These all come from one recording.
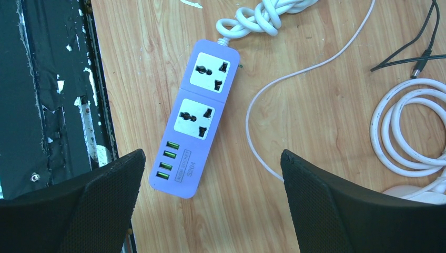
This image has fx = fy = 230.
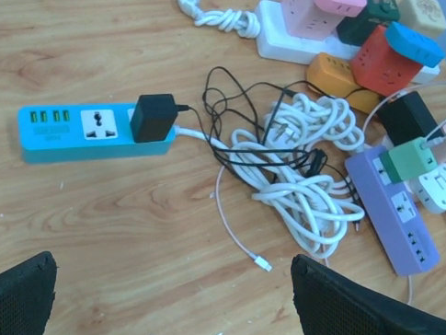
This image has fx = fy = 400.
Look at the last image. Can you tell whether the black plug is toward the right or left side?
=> left
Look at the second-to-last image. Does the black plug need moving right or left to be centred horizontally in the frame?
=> left
